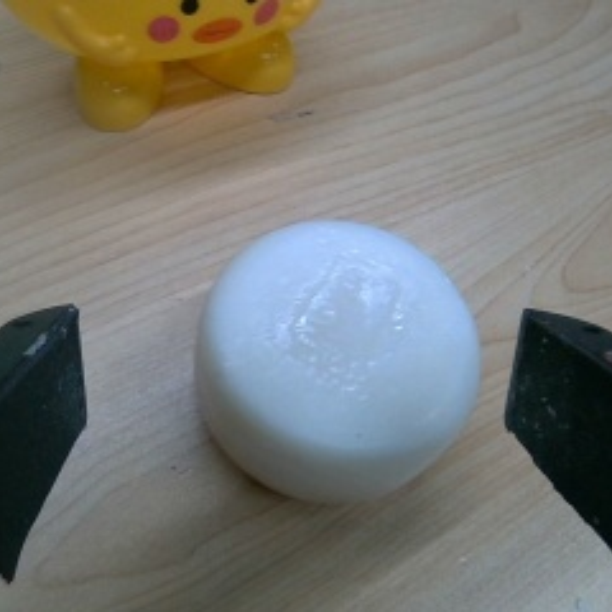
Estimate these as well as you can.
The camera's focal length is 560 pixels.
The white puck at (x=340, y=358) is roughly sixty-three millimetres across.
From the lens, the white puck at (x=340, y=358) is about one hundred sixteen millimetres away.
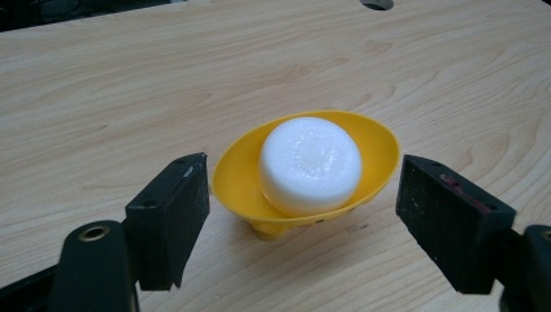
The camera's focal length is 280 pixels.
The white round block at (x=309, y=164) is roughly sixty-two millimetres across.
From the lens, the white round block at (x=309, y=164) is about one hundred sixty-nine millimetres away.
